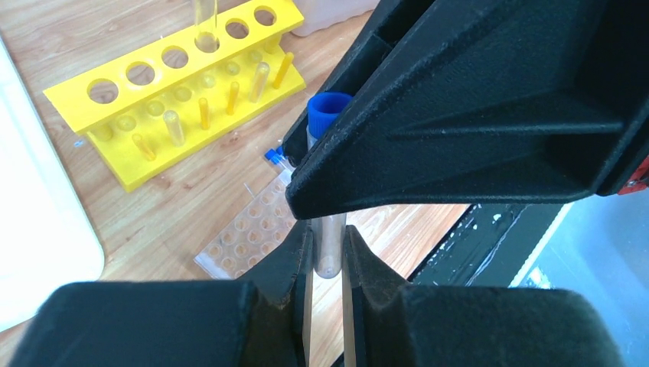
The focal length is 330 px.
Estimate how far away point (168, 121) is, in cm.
28.1
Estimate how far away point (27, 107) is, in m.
0.310
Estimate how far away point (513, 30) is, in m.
0.063
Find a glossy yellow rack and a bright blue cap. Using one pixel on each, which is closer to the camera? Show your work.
Glossy yellow rack: pixel (151, 121), depth ~ 34.1 cm
Bright blue cap: pixel (327, 103), depth ~ 8.8 cm
Depths: 8.8 < 34.1
Closer to the camera: bright blue cap
